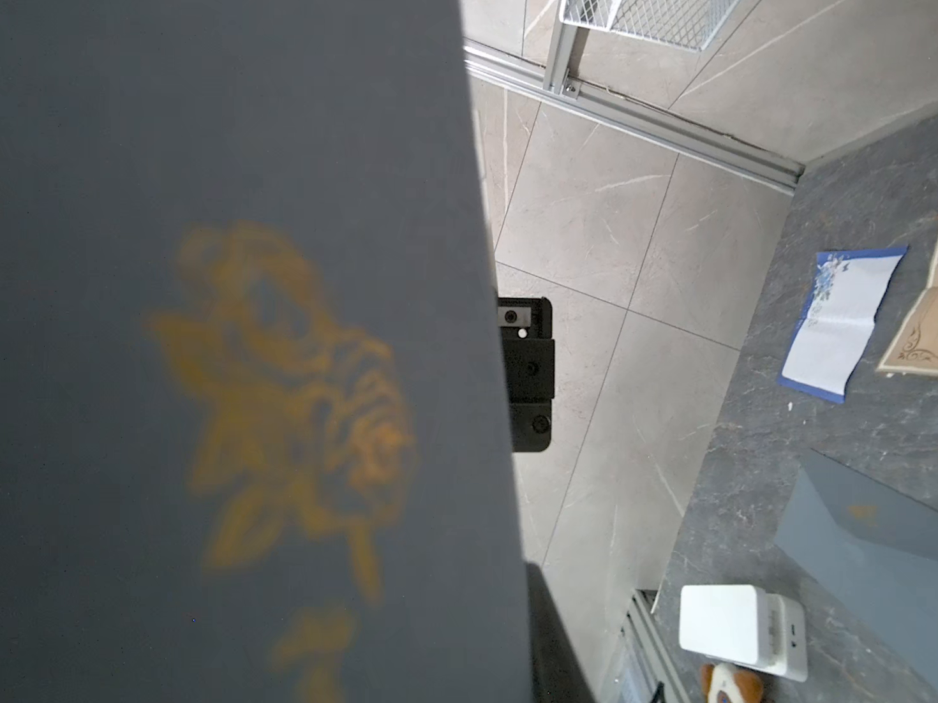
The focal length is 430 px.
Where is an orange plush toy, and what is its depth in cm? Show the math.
Position in the image: (730, 685)
Edge pixels: (702, 691), (763, 691)
Span in the image = 763 − 702 = 61 px
Physical span ≈ 6.5 cm
Depth = focal length × physical span / span in the image = 430 × 6.5 / 61 = 45.8 cm
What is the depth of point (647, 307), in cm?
74.8
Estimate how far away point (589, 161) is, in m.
0.73
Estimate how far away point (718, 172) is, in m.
0.73
